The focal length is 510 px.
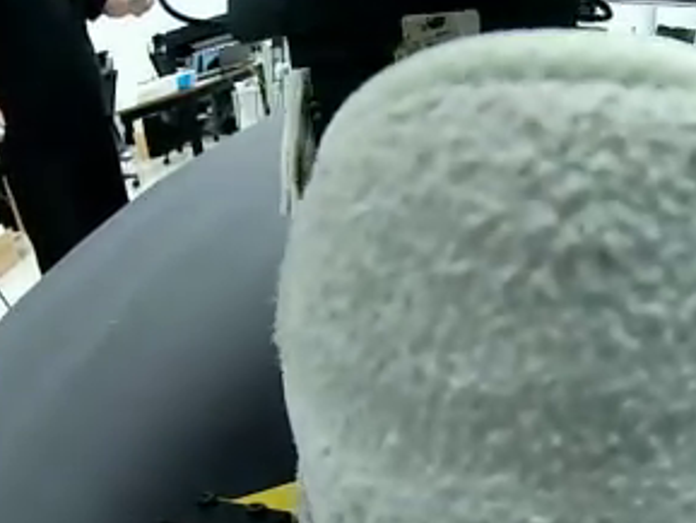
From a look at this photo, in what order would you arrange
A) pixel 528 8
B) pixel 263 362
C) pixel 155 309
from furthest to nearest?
1. pixel 155 309
2. pixel 263 362
3. pixel 528 8

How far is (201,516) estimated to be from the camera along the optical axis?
0.255ft

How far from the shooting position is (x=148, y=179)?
398.0 cm

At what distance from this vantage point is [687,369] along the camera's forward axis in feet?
0.132

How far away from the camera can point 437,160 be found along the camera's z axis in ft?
0.159

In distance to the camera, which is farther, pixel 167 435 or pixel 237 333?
pixel 237 333

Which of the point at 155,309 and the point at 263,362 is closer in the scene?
the point at 263,362

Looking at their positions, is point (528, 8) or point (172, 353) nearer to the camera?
point (528, 8)

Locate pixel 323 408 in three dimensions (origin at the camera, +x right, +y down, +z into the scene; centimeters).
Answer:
(-0.4, 1.7, 5.9)

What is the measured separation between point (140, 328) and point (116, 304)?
0.046m

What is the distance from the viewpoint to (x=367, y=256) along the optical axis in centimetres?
5.4

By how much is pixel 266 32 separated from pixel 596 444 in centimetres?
10.8

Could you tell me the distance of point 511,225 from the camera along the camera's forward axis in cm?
4.5

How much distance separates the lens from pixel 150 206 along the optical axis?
17.58 inches

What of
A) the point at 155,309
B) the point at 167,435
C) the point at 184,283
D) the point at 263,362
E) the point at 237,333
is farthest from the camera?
the point at 184,283

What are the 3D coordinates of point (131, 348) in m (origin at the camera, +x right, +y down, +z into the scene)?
(-0.113, 0.039, 0.238)

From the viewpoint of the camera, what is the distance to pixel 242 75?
212.3 centimetres

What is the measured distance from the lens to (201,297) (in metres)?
0.267

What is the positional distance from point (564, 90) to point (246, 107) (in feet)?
8.071

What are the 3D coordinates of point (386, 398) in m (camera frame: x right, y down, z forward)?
(0.004, 0.015, 0.053)

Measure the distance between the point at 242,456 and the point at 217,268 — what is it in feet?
0.498

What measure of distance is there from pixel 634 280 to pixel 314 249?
35mm
